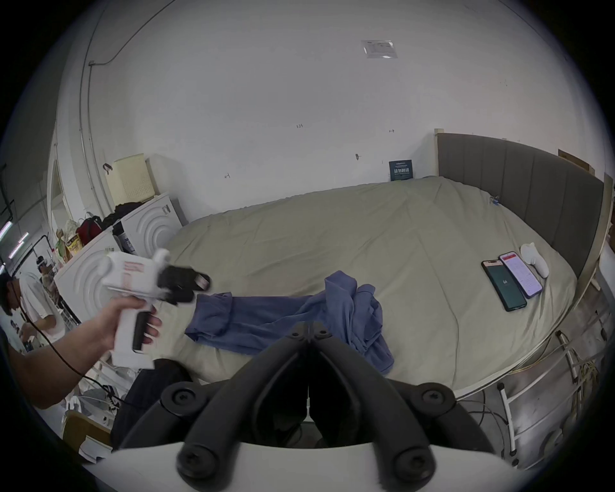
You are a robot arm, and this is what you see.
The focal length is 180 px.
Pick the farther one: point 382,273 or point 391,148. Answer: point 391,148
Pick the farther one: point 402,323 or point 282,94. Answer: point 282,94
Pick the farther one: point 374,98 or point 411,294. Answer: point 374,98
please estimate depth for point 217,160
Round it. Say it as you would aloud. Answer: forty-eight inches
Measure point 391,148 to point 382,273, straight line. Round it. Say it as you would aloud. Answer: forty-one inches
